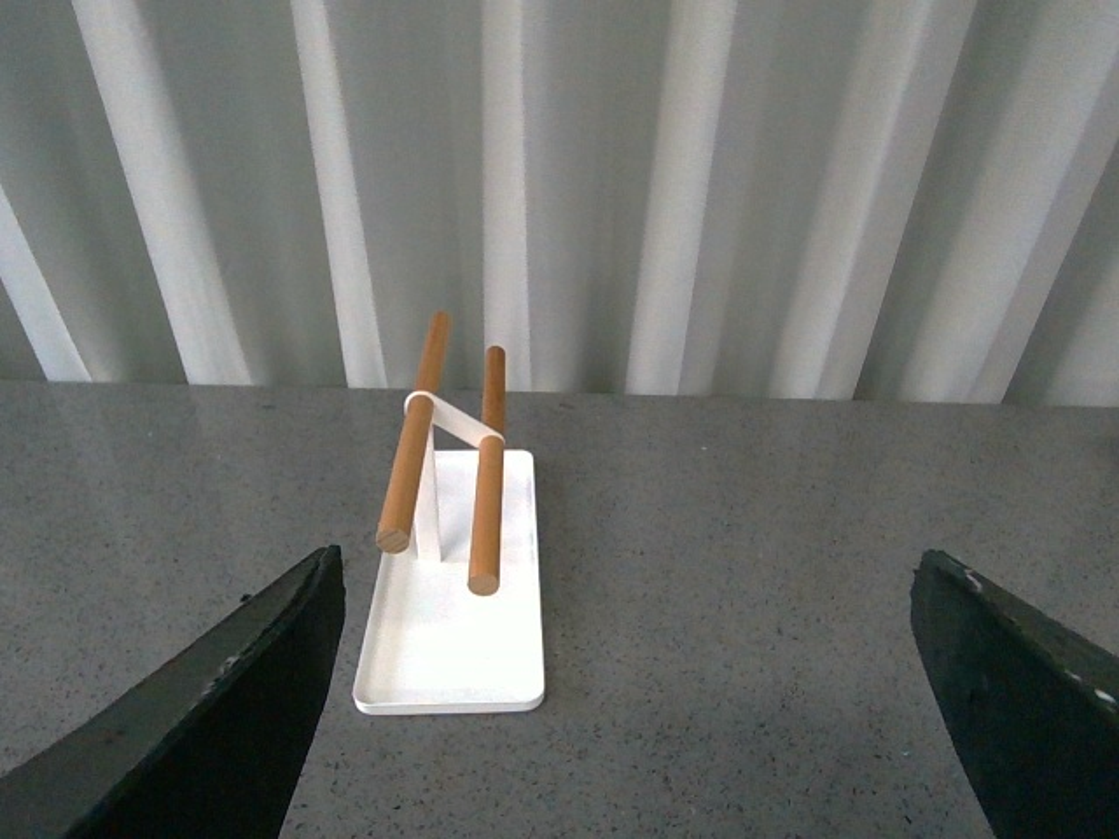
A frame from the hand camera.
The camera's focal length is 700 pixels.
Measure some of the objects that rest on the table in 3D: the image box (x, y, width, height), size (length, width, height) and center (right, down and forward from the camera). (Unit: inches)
1. white wooden rack stand: [353, 313, 191, 402]; [10.1, 4.3, 5.4]; [-2.6, 1.7, 18.0] in

